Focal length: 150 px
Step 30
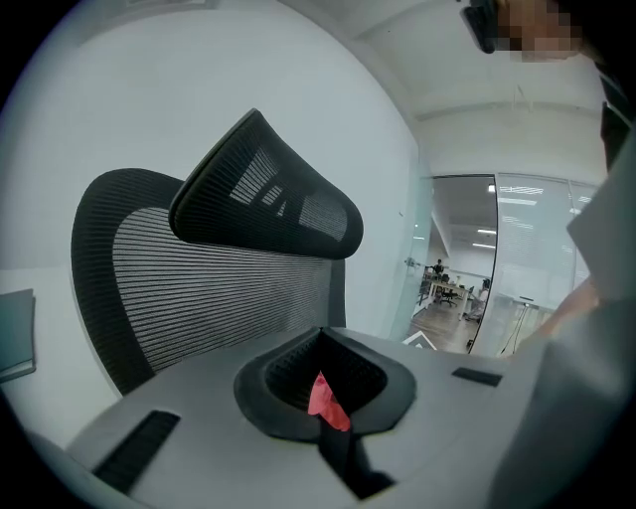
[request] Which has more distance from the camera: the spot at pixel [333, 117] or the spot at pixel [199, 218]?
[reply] the spot at pixel [333, 117]
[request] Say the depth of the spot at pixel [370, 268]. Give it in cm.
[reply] 98.1 centimetres
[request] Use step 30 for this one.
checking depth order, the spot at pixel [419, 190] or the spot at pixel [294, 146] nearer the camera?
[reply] the spot at pixel [294, 146]
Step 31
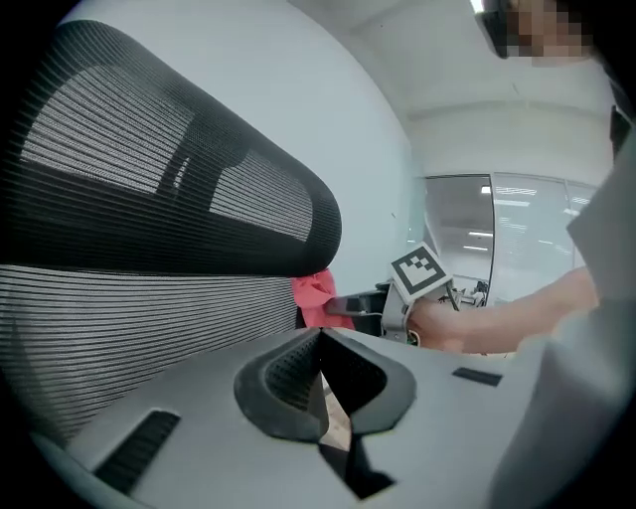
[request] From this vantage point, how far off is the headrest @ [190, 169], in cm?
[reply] 9.1 centimetres
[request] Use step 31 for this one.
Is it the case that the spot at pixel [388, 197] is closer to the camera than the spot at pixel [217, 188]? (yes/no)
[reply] no
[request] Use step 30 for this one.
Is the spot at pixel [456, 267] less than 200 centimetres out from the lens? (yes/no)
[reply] no
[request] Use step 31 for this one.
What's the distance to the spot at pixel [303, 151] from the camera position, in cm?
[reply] 51.2 centimetres
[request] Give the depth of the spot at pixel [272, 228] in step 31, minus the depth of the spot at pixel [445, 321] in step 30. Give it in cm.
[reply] -257.8 centimetres
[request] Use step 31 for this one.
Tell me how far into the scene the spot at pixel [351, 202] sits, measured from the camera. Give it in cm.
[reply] 74.4 centimetres
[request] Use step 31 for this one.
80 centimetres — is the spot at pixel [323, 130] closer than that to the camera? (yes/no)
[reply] yes
